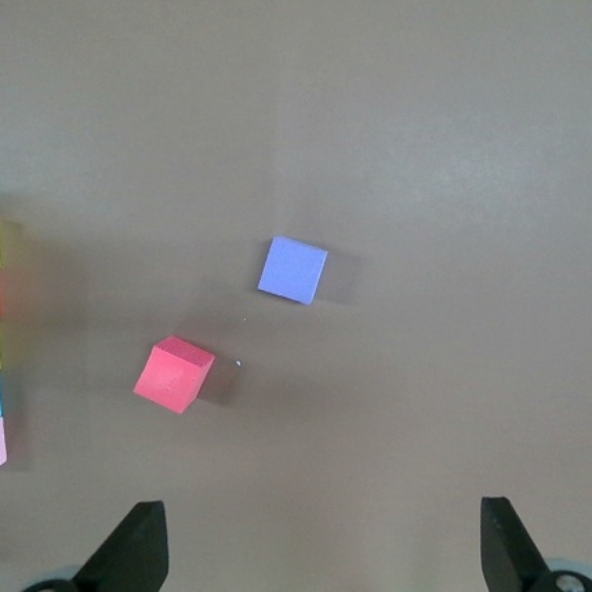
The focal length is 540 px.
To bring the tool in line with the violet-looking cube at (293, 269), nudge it left.
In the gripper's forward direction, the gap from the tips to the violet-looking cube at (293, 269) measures 17 inches.
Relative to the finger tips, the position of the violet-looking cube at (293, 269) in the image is higher.
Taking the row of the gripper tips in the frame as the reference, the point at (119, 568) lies below it.
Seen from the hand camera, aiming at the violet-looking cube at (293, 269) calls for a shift up.
